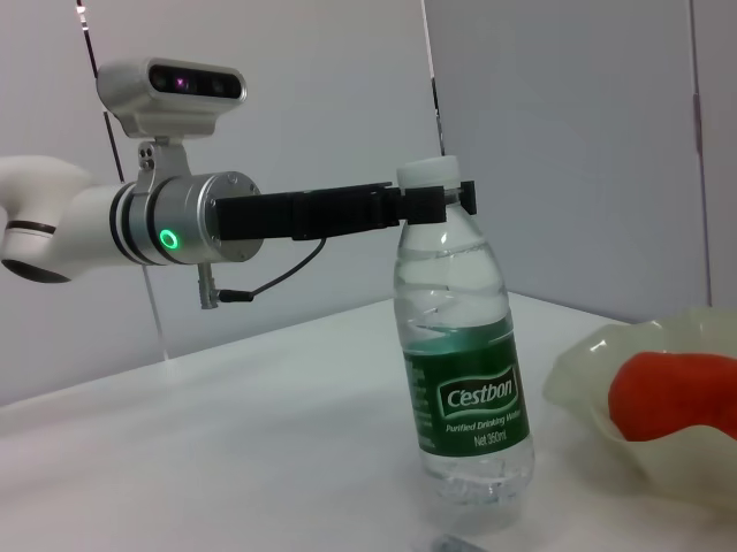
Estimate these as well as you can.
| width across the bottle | 56 millimetres |
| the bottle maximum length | 177 millimetres |
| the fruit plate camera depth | 361 millimetres |
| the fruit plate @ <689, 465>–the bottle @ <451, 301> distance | 150 millimetres |
